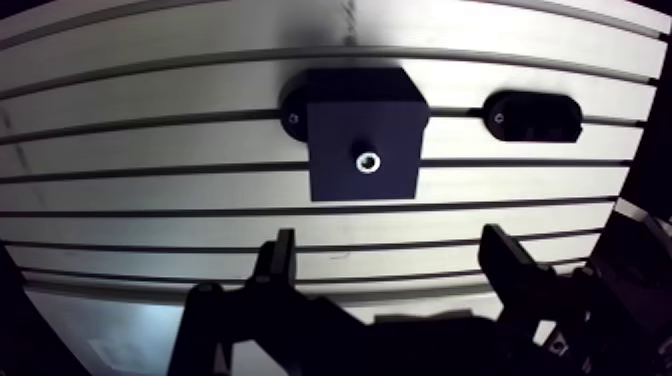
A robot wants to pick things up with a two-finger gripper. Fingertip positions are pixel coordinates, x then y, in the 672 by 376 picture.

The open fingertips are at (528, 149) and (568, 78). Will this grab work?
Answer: Yes

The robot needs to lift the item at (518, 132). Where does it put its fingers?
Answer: [[534, 146], [537, 80]]

